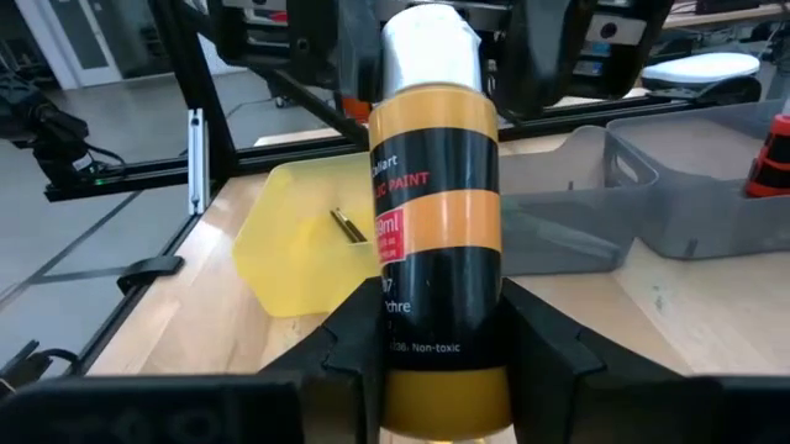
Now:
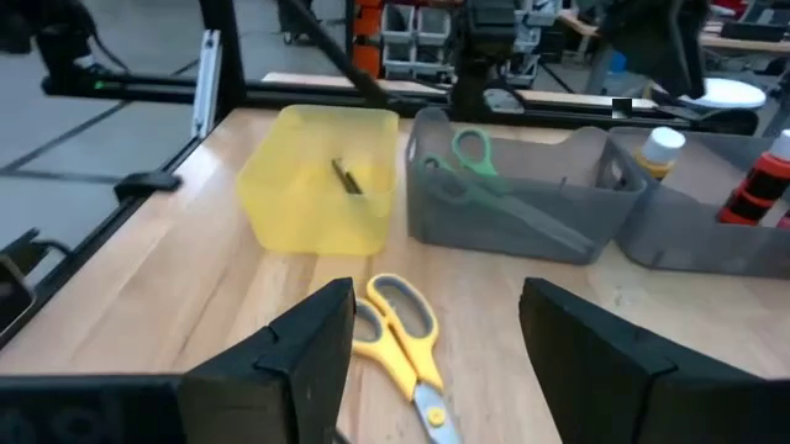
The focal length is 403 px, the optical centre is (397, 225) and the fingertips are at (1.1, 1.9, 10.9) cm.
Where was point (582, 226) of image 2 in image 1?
[600, 230]
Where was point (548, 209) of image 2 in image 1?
[561, 219]
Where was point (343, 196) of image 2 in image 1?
[346, 247]
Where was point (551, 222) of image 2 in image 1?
[566, 232]
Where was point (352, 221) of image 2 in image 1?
[358, 271]
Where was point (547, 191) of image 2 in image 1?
[556, 201]
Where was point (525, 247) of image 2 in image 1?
[546, 263]
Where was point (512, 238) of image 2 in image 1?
[531, 257]
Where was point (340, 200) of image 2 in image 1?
[343, 251]
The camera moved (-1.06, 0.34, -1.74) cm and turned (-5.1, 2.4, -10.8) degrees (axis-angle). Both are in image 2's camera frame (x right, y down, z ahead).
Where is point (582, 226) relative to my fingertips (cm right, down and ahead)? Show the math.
Match in image 1: (600, 230)
Lens distortion: small
Corrected for the turn = (600, 230) rotated by (5.1, -2.4, 10.8) degrees = (578, 230)
Shift in x = 578 - 582 = -4 px, too small to triangulate
Depth by eye: about 32.9 cm
Right of the camera = (x - centre x) * depth / focal length = (582 - 397) * 32.9 / 403 = 15.1 cm
Down from the camera = (y - centre y) * depth / focal length = (226 - 225) * 32.9 / 403 = 0.1 cm
From the fingertips = (right, down, depth) - fingertips = (15.1, 0.1, 32.9) - (1.1, 1.9, 10.9) = (14.0, -1.8, 22.0) cm
Between the fingers? no
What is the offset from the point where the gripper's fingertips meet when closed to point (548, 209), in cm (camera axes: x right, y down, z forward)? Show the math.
Match in image 1: (561, 219)
Lens distortion: small
Corrected for the turn = (561, 219) rotated by (5.1, -2.4, 10.8) degrees = (544, 212)
Shift in x = 544 - 548 = -4 px, too small to triangulate
Depth by eye: about 32.2 cm
Right of the camera = (x - centre x) * depth / focal length = (548 - 397) * 32.2 / 403 = 12.1 cm
Down from the camera = (y - centre y) * depth / focal length = (209 - 225) * 32.2 / 403 = -1.3 cm
From the fingertips = (right, down, depth) - fingertips = (12.1, -1.3, 32.2) - (1.1, 1.9, 10.9) = (11.0, -3.2, 21.3) cm
Between the fingers? no
